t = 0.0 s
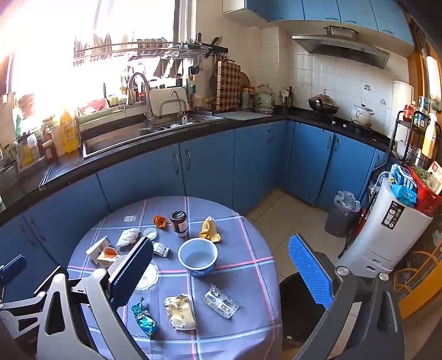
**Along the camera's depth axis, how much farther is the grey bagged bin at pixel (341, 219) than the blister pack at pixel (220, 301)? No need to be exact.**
By about 76 centimetres.

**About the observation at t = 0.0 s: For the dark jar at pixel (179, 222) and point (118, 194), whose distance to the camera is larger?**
Point (118, 194).

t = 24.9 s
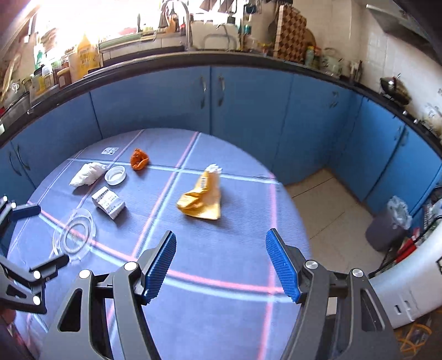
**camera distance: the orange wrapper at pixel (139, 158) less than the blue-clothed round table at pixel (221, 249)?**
no

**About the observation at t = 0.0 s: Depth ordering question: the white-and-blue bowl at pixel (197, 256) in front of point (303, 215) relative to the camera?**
yes

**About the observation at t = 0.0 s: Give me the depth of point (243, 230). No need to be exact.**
Point (243, 230) sits about 47 centimetres away.

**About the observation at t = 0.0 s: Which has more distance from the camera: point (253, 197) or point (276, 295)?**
Point (253, 197) is further away.

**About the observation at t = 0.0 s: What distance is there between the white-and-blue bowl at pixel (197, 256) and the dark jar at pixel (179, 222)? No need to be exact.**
~9 centimetres

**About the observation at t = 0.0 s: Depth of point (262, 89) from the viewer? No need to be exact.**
Looks like 148 centimetres.

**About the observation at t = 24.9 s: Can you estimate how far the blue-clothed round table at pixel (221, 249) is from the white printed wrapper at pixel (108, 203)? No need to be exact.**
Looks like 17 centimetres.

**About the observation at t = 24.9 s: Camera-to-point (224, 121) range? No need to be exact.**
The depth is 59 centimetres.

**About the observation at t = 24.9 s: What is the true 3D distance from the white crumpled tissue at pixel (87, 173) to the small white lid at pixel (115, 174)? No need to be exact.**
Around 6 centimetres.

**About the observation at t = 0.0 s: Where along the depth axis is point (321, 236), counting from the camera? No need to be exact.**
I'd estimate 116 centimetres.

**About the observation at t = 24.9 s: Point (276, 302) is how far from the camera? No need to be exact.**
That's 14 centimetres.

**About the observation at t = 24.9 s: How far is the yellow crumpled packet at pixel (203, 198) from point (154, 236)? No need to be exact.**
Straight line: 8 centimetres.

